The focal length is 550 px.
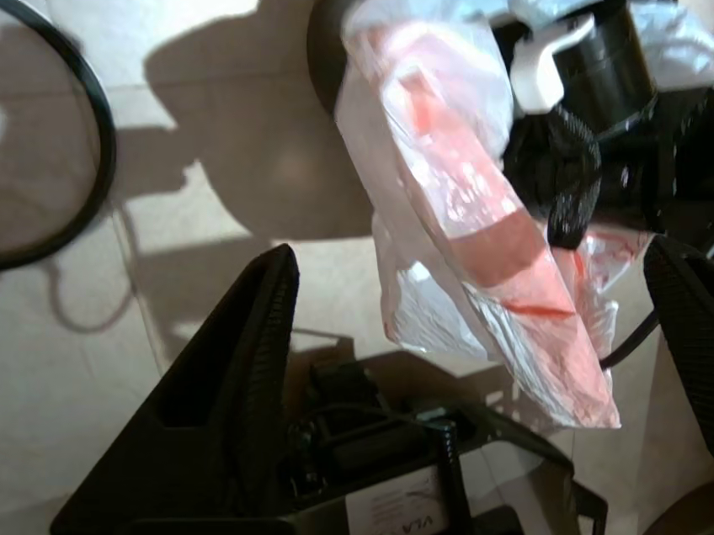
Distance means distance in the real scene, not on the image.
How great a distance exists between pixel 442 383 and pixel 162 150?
45.3cm

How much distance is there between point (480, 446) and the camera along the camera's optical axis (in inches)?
19.98

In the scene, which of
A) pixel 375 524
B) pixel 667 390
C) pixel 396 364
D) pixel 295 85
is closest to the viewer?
pixel 375 524

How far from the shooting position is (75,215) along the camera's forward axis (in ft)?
1.859

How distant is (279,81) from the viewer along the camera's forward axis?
1.888ft

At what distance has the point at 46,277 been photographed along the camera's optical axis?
1.905 feet

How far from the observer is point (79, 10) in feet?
1.687

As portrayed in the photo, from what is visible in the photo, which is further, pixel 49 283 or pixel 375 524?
pixel 49 283

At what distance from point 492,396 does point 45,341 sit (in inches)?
22.13

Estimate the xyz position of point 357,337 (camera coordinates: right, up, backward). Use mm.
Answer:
(3, -89, -702)

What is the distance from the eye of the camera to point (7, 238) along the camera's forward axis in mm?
559

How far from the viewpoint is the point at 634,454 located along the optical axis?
967mm

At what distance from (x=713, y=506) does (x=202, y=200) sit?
1118mm

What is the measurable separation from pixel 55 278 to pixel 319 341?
0.283m

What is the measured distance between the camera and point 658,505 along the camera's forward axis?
1.038 m

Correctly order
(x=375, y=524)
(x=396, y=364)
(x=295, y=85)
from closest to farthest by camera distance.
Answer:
1. (x=375, y=524)
2. (x=295, y=85)
3. (x=396, y=364)

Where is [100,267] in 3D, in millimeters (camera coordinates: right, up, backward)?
(-256, -1, -591)

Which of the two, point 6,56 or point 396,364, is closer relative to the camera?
point 6,56

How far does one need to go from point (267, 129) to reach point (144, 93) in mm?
115

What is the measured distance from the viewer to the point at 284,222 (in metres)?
0.625

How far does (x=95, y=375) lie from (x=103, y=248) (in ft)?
0.473

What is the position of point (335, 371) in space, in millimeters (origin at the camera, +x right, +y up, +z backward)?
(-23, -123, -658)

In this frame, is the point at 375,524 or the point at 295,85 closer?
the point at 375,524
